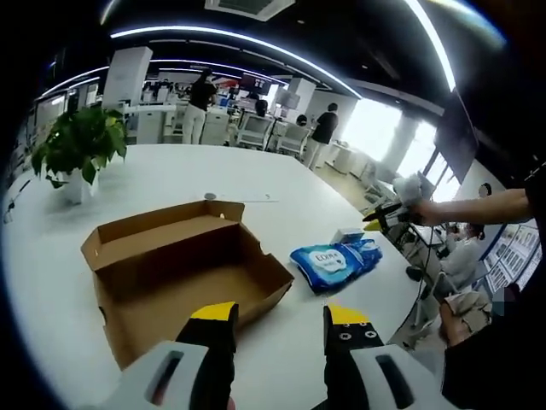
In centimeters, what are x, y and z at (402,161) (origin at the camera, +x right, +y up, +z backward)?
(289.7, 141.5, -341.3)

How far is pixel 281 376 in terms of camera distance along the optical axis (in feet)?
0.688

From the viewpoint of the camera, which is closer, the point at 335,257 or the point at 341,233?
the point at 335,257

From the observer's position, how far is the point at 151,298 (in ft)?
0.764

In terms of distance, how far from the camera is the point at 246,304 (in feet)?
0.986

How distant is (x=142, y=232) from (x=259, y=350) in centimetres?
33.6

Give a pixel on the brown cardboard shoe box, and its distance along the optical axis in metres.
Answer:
(171, 265), 0.270 metres

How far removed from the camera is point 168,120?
7.744 feet

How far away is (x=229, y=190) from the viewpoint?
599 millimetres

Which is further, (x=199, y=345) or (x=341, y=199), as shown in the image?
(x=341, y=199)

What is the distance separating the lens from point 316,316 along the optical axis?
12.83 inches

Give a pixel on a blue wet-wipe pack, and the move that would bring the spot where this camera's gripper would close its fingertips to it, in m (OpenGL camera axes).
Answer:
(332,260), offset (0.128, -0.047, -0.295)

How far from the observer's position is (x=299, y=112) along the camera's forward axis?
4660 millimetres

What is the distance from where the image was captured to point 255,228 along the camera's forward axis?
1.609 feet

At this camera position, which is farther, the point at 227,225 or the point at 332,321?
the point at 227,225

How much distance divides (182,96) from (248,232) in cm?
566.5

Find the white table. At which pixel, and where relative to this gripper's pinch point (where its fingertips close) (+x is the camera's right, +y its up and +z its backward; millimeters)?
[282, 196], offset (10, 148, -570)

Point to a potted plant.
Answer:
[82, 146]

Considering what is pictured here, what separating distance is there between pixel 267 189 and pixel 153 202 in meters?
0.426

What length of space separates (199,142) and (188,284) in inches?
107.98

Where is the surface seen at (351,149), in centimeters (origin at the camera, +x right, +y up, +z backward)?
(184.5, 185.2, -416.3)
